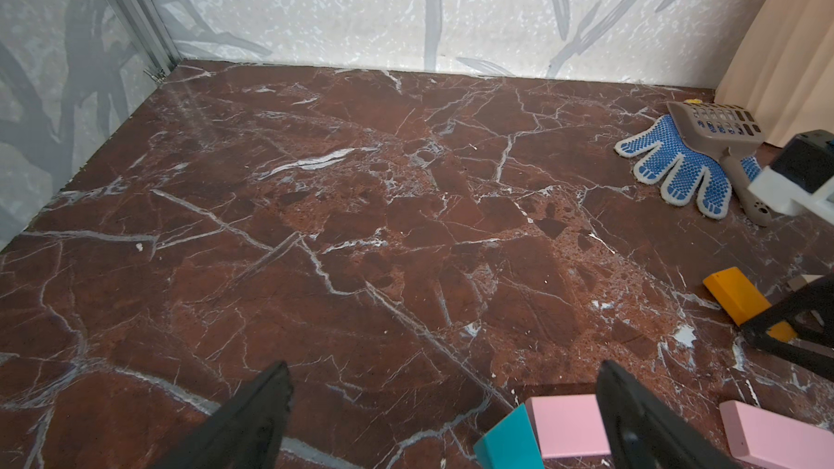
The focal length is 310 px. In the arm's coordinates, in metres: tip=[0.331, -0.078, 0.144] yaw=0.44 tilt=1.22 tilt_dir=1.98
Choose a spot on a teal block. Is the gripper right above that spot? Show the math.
Teal block: pixel (509, 457)
Where the gripper would land: (423, 446)
Gap right in the picture ≈ 0.046 m
Gap up in the picture ≈ -0.008 m
Picture right, in the arm's axes = (cos(yaw), sin(yaw)) = (cos(0.44), sin(0.44)) = (0.905, 0.426)
Picture up, in the arm's axes = (-sin(yaw), cos(yaw)) = (-0.426, 0.905)
Move = gap right * picture right + gap up * picture up = 0.046 * (0.905, 0.426) + (-0.008) * (-0.426, 0.905) = (0.045, 0.012) m
New position = tip + move = (0.331, -0.078) + (0.045, 0.012) = (0.376, -0.066) m
Length of the move = sqrt(0.045^2 + 0.012^2) = 0.047 m
Lined up (within 0.02 m)? 0.047 >= 0.02, so no
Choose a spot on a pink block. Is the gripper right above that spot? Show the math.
Pink block: pixel (772, 441)
Where the gripper would land: (423, 446)
Gap right in the picture ≈ 0.220 m
Gap up in the picture ≈ 0.000 m
Picture right, in the arm's axes = (cos(yaw), sin(yaw)) = (cos(0.44), sin(0.44)) = (0.905, 0.426)
Picture up, in the arm's axes = (-sin(yaw), cos(yaw)) = (-0.426, 0.905)
Move = gap right * picture right + gap up * picture up = 0.220 * (0.905, 0.426) + 0.000 * (-0.426, 0.905) = (0.199, 0.094) m
New position = tip + move = (0.331, -0.078) + (0.199, 0.094) = (0.530, 0.016) m
Length of the move = sqrt(0.199^2 + 0.094^2) = 0.220 m
Lined up (within 0.02 m)? 0.220 >= 0.02, so no
